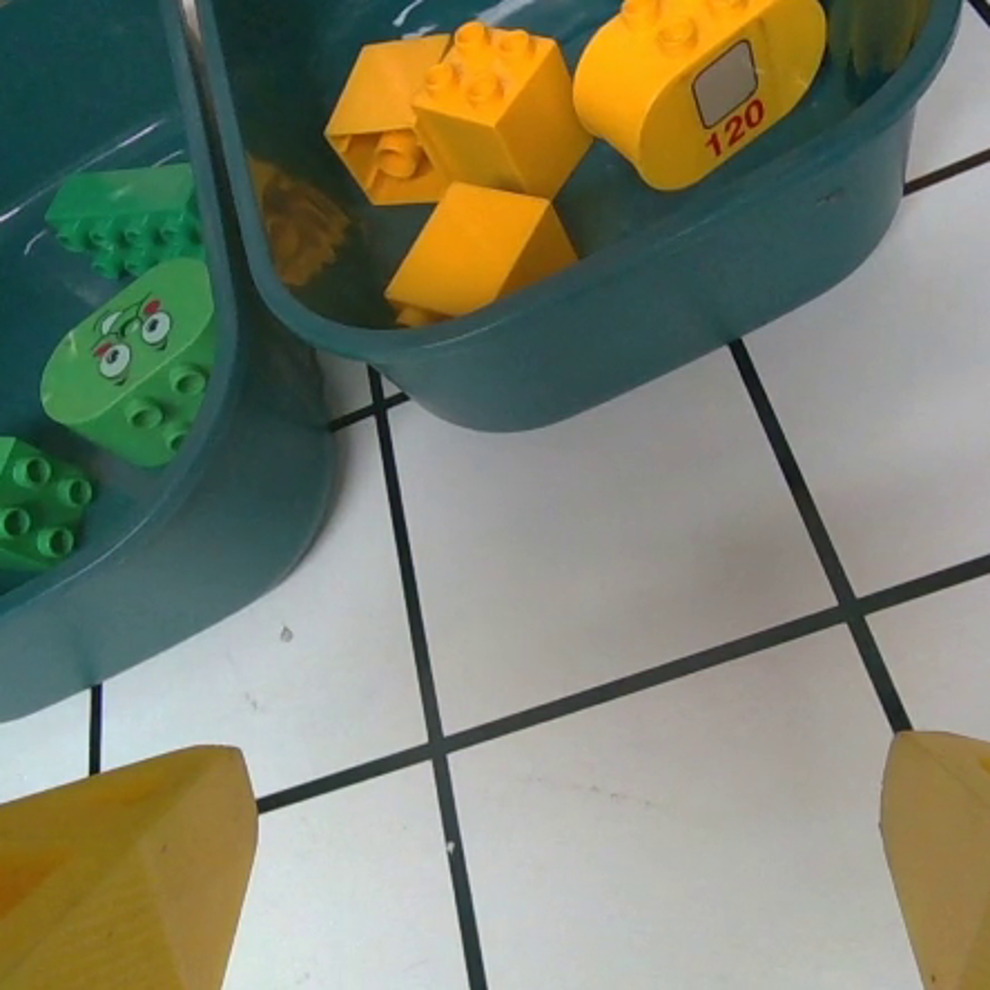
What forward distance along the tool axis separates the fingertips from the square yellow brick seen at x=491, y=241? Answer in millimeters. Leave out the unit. 157
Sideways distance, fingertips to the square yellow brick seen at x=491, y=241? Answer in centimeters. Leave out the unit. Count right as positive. -1.6
